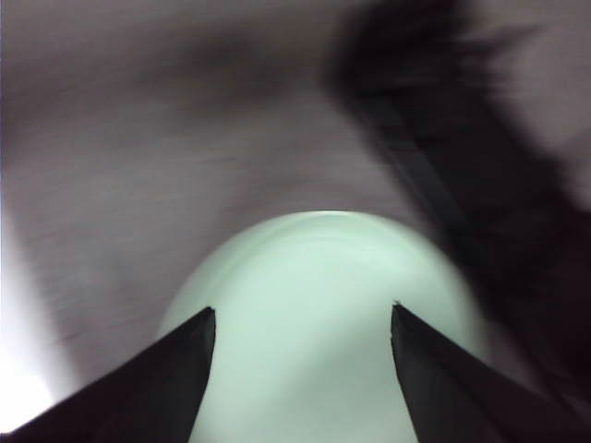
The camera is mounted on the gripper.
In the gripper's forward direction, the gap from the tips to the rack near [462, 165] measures 21.6 cm.
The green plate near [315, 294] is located 17.5 cm from the end effector's fingertips.
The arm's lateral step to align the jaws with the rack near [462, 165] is 12.4 cm right.
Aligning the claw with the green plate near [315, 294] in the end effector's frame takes 0.8 cm right and 8.5 cm down.
